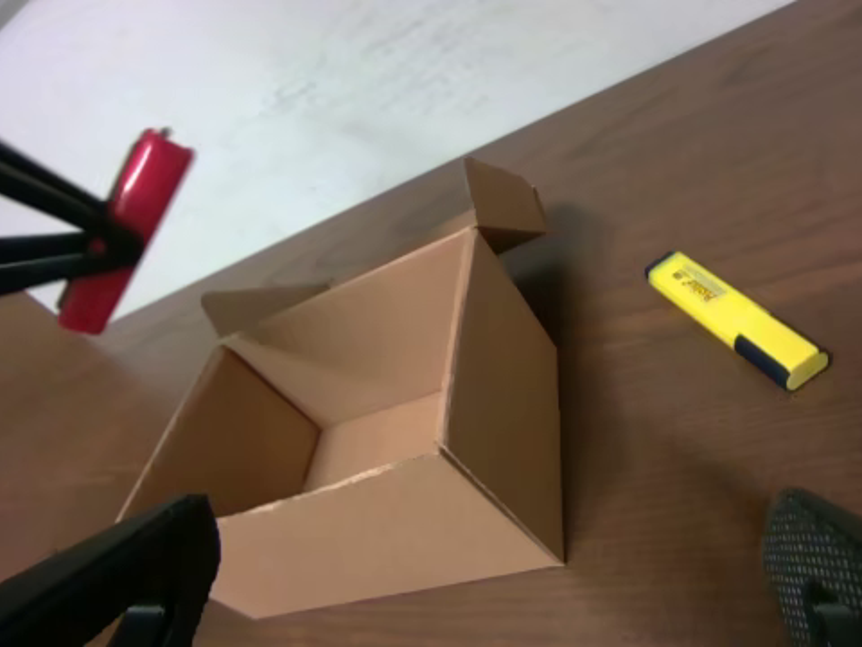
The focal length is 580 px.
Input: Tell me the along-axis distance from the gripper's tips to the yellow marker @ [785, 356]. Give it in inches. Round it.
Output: 6
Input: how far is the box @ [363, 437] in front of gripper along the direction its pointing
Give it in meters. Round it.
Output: 0.25
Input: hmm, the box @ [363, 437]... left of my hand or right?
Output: left
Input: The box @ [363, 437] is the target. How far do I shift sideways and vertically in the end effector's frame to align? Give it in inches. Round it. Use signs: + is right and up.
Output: -3, -6
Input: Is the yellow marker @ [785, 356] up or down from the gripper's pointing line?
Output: down
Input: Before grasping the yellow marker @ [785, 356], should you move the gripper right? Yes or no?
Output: Yes.
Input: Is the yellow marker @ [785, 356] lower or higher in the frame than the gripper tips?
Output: Higher.
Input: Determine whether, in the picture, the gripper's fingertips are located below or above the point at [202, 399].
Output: Below.
